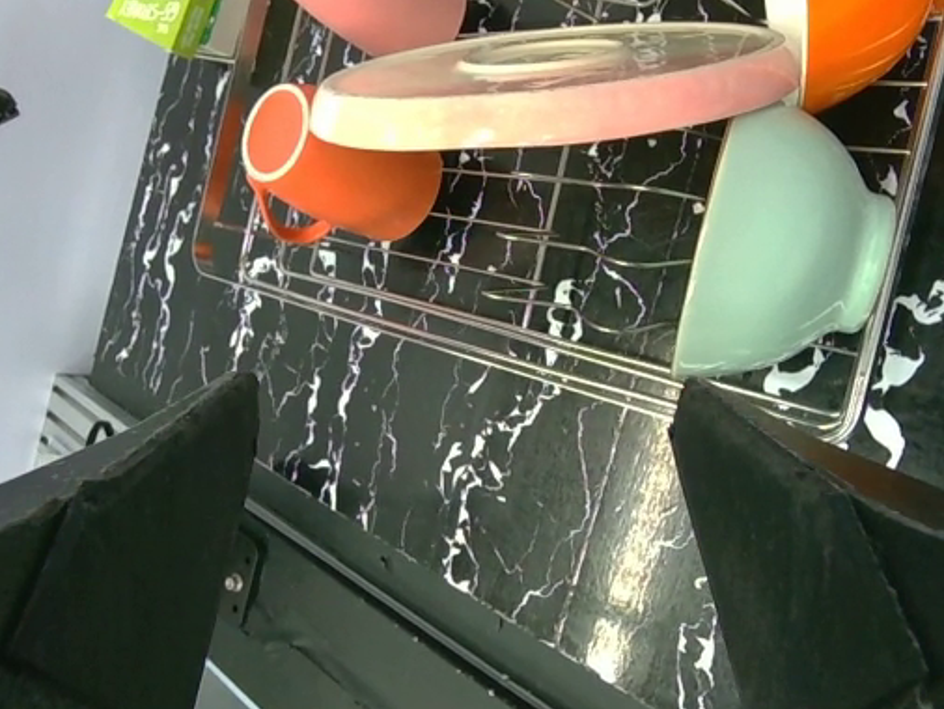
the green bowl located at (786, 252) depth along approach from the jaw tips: 8.6 cm
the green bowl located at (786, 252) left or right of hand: Right
